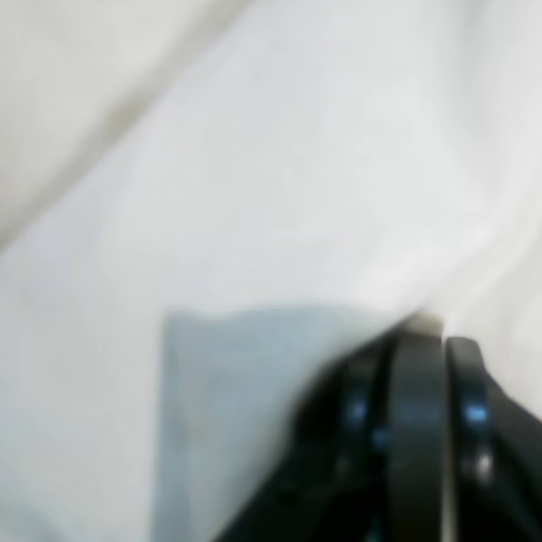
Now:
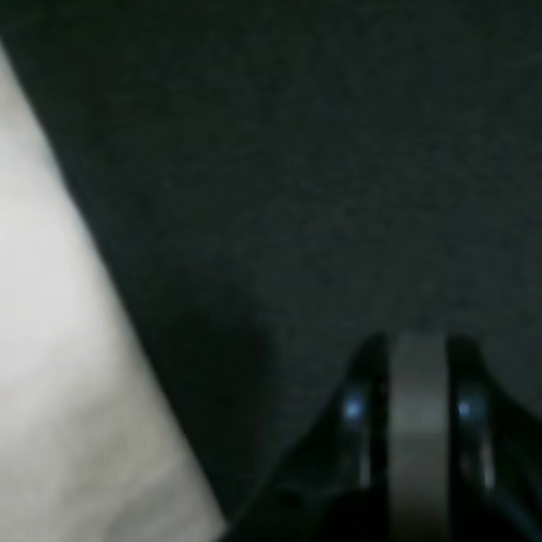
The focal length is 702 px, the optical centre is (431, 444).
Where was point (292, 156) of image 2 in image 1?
out of view
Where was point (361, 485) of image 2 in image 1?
on the gripper
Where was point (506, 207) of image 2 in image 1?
out of view
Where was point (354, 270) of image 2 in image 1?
out of view
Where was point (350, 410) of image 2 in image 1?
on the gripper
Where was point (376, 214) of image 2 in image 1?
out of view
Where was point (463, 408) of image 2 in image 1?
on the gripper
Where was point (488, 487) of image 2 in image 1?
on the gripper
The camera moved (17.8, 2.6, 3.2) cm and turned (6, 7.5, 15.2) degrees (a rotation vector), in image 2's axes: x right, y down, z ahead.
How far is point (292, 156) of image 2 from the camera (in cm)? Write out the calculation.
Match in image 1: out of view, so can't triangulate
Estimated depth ≈ 15.8 cm
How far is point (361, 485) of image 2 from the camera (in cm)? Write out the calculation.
Match in image 1: it moves with the camera, so can't triangulate
Estimated depth ≈ 8.7 cm
